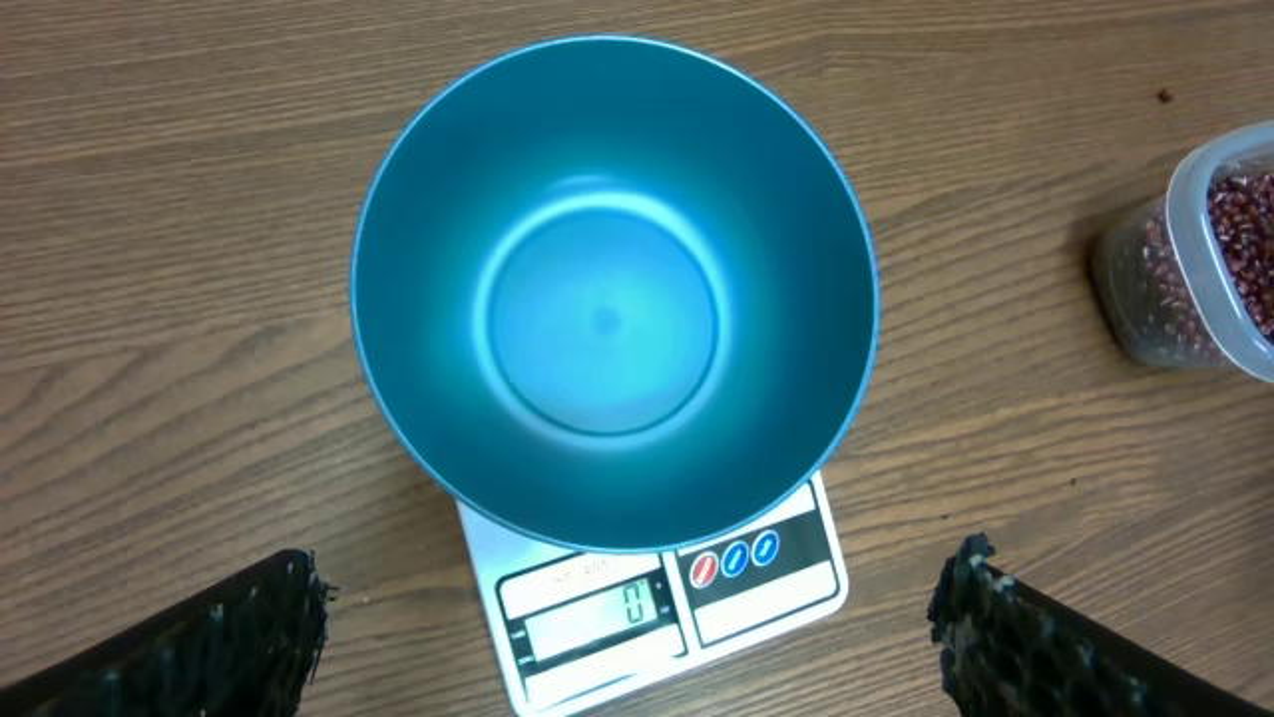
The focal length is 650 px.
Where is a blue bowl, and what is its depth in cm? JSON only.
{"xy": [618, 291], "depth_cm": 26.6}
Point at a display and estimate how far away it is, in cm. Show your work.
Location: (612, 610)
Edge pixels: (531, 640), (652, 596)
Size in the image = √((652 - 531)² + (640 - 596)²) = 129 px
Actual size ≈ 5.2 cm
Depth = focal length · actual size / size in the image = 650 · 5.2 / 129 = 26.2 cm
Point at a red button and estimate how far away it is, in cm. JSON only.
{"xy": [705, 564], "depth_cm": 27.2}
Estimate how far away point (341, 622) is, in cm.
26.2
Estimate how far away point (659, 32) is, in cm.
33.6
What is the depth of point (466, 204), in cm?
23.6
